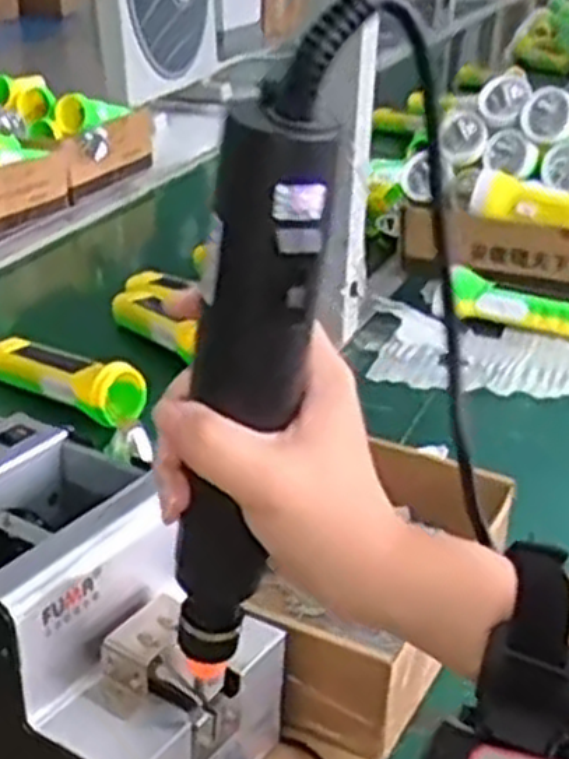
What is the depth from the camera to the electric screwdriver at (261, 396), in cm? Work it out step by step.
Edge pixels: (272, 100), (199, 680)
Physical span across the line of sight ≈ 21.4 cm
Span in the image = sqrt((272 - 199)^2 + (680 - 100)^2) = 585 px
Focal length ≈ 1030 px
Depth = focal length * physical span / span in the image = 1030 * 21.4 / 585 = 37.7 cm
